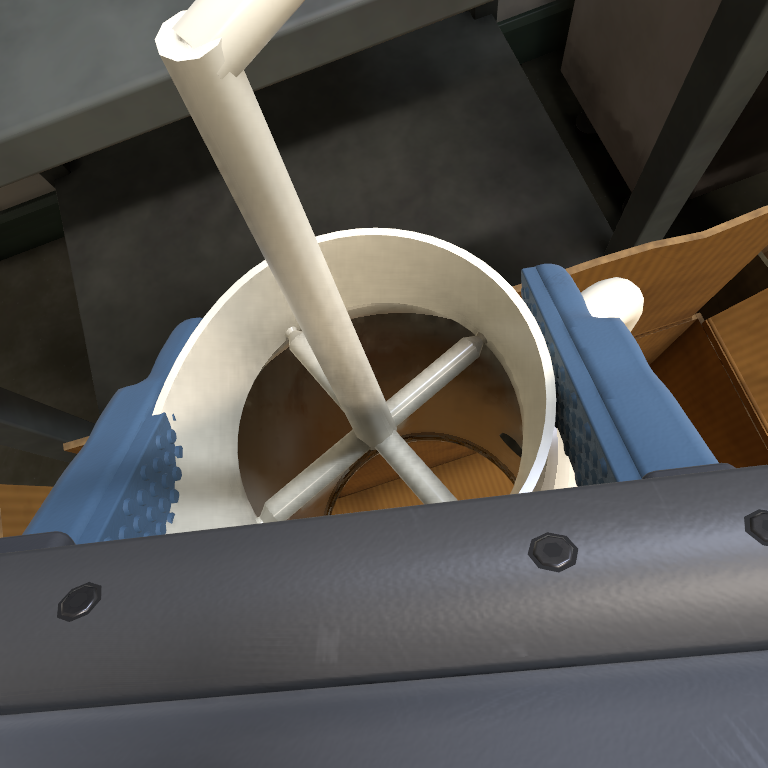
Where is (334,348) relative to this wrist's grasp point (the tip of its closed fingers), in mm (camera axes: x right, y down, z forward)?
(-4, 10, -67)

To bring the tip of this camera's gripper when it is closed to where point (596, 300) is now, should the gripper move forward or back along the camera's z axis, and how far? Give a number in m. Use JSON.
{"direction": "forward", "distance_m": 0.046}

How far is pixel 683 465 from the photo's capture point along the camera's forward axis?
0.08 meters

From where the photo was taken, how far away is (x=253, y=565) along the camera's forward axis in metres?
0.06

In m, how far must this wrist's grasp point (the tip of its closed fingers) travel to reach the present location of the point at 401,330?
0.08

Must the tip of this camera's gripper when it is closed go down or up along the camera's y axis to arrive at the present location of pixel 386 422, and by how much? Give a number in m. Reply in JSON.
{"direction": "down", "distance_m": 0.023}

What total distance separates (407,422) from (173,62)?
313mm

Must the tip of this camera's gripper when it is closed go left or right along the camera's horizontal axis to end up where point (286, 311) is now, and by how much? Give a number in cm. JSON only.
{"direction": "left", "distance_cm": 1.9}

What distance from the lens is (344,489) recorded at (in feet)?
2.89

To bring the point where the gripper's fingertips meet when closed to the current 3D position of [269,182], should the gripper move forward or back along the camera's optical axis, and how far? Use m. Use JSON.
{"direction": "back", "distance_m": 0.098}

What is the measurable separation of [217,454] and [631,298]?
14.9 centimetres

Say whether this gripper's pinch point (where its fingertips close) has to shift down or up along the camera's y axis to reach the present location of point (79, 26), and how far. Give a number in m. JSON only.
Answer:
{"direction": "up", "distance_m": 0.165}

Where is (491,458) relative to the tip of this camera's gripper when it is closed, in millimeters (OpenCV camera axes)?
(71, 61, 218)

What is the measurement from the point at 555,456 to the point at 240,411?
75mm

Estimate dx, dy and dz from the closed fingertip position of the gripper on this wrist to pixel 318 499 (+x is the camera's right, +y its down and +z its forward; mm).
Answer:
(-35, 82, 191)

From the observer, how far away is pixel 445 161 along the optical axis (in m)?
0.86

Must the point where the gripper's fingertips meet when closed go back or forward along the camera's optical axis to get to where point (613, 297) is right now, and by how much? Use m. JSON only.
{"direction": "forward", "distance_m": 0.047}

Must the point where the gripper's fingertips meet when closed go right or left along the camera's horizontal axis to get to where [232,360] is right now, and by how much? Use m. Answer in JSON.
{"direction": "left", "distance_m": 0.031}

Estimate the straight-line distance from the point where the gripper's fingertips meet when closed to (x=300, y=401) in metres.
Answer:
0.11

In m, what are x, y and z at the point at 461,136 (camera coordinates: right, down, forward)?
(0.114, -0.363, 0.867)
